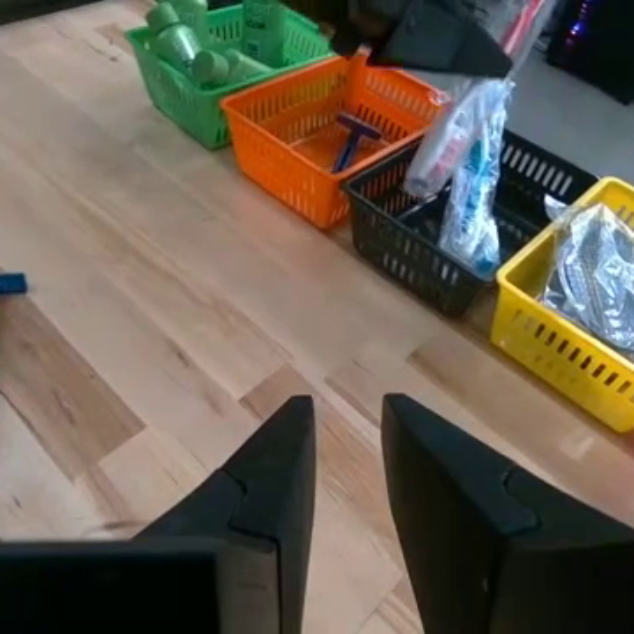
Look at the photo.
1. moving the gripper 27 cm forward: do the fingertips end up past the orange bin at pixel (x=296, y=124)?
no
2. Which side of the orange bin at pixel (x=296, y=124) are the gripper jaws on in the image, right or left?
right
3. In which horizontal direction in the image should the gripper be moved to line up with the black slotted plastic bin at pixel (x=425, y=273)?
right
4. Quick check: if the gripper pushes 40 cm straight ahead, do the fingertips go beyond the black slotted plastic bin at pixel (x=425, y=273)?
yes
